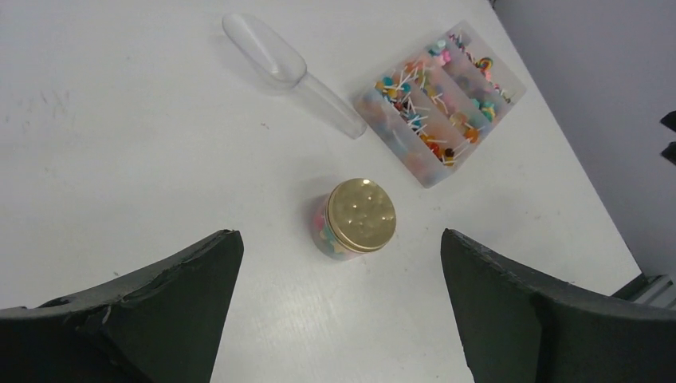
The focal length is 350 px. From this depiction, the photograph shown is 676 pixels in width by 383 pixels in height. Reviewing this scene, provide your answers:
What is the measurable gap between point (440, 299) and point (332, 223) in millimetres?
200

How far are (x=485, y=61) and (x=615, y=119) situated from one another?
29.6 centimetres

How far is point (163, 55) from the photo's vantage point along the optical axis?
0.44 m

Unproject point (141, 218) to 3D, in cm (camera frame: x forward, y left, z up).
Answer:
(36.1, 21.2, -2.4)

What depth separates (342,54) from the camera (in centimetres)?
55.4

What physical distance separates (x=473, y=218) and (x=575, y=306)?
490mm

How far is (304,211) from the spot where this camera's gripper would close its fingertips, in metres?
0.29

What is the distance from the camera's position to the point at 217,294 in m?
0.12

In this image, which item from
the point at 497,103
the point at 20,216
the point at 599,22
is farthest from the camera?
the point at 599,22

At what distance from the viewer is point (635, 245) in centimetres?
68.4

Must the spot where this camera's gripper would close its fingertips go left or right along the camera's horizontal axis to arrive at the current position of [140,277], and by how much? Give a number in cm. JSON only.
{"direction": "left", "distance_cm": 5.2}

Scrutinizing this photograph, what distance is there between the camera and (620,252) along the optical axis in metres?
0.64

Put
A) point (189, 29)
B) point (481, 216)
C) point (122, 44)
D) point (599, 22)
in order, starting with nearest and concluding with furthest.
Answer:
point (122, 44), point (189, 29), point (481, 216), point (599, 22)

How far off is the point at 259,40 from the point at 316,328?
363mm

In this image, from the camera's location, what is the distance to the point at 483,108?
596 mm

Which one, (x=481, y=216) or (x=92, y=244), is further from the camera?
(x=481, y=216)

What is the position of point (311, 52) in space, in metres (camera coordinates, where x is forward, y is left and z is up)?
(0.532, 0.049, 0.219)

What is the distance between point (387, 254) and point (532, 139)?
0.42 m

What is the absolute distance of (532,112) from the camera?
69.6cm

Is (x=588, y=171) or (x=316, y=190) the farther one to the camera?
(x=588, y=171)

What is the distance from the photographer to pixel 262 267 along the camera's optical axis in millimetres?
389

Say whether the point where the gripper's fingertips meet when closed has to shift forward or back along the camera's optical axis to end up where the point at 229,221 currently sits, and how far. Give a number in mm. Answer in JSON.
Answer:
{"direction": "forward", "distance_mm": 244}

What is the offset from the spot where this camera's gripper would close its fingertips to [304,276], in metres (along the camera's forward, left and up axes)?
(0.253, 0.044, -0.076)

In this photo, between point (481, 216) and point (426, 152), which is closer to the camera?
point (426, 152)

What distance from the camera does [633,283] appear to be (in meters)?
0.62

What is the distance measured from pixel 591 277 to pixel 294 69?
0.59 m

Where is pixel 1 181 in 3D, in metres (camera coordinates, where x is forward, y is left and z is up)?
(0.327, 0.327, 0.013)
